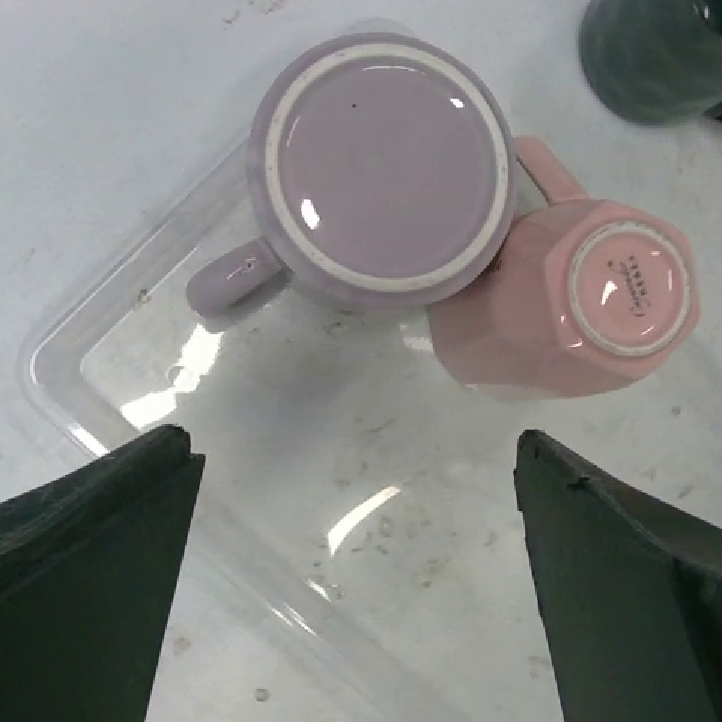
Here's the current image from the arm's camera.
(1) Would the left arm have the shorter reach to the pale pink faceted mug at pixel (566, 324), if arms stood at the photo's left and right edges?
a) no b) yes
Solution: a)
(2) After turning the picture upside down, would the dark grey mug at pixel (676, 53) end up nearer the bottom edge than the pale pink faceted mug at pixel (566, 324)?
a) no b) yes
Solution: b)
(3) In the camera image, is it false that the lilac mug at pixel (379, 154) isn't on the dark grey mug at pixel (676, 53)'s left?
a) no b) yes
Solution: b)
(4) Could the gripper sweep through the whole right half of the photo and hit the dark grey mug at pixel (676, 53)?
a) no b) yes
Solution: b)
